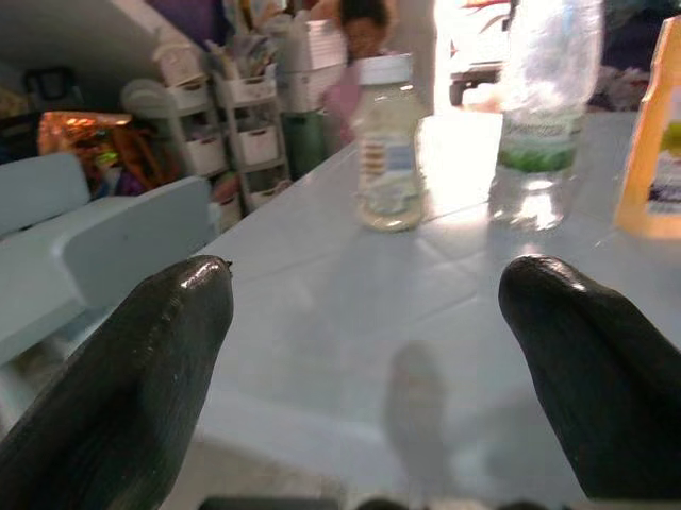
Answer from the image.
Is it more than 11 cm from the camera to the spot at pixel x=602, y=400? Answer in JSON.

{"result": false}

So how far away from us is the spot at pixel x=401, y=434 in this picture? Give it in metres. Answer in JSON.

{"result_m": 0.194}

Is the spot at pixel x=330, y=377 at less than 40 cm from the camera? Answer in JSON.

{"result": true}

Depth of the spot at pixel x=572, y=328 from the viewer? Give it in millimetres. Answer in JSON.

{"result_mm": 75}

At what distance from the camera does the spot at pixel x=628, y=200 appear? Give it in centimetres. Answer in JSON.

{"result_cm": 34.0}

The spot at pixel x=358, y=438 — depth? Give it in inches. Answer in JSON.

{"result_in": 7.7}

